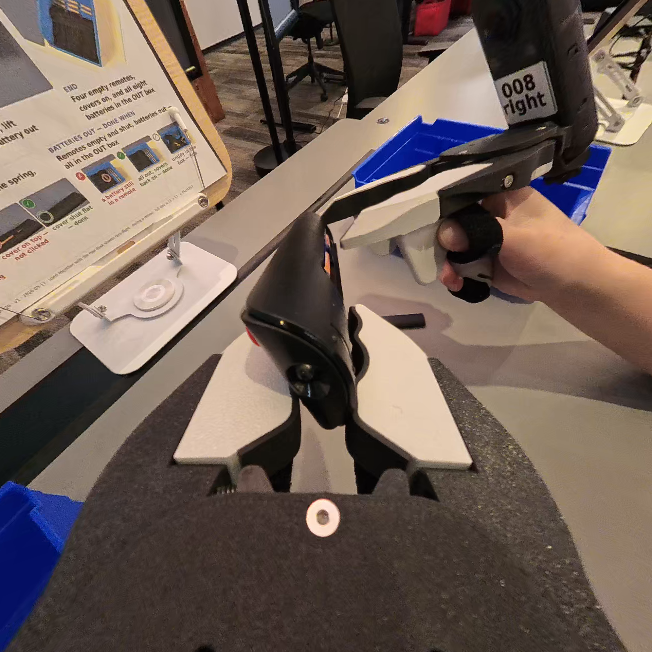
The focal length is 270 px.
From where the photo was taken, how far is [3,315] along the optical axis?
0.234 metres

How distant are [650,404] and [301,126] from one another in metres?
2.676

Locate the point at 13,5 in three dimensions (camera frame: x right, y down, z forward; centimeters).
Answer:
(-23.7, -24.2, 20.7)

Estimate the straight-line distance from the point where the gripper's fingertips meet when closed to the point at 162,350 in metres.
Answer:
0.331

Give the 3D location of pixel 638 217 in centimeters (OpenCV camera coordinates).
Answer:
(50.0, -17.3, 43.7)

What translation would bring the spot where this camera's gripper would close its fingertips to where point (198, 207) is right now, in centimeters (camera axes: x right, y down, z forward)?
(-14.7, -12.9, 17.2)

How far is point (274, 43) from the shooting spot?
667 mm

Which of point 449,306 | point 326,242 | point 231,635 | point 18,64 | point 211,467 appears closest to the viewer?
point 231,635

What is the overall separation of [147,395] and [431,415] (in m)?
0.376

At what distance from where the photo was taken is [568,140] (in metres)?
0.167

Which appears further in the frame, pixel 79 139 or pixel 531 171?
pixel 79 139

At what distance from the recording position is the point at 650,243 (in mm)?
404

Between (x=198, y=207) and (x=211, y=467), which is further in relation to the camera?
(x=198, y=207)

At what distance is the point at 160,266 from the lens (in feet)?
1.522

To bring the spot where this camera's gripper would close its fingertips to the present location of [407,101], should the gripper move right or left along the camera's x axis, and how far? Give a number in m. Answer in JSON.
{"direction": "right", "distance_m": 0.245}

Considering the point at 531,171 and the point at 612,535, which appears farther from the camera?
the point at 612,535

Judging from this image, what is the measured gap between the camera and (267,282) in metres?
0.077

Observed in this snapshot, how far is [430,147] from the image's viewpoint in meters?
0.494

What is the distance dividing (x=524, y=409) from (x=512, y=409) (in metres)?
0.012

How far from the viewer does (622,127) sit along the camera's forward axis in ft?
2.015

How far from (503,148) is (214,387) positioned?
0.650 feet

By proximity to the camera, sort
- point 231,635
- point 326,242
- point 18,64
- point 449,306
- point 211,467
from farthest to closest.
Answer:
1. point 449,306
2. point 18,64
3. point 326,242
4. point 211,467
5. point 231,635

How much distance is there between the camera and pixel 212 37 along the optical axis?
3.916 meters

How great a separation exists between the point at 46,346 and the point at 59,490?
0.731 ft

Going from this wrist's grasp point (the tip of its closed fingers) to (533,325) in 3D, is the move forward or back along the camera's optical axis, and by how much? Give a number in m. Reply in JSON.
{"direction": "forward", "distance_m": 0.204}

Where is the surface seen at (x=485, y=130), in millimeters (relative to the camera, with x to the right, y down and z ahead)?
(251, -308, 431)

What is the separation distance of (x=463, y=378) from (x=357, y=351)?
271 mm
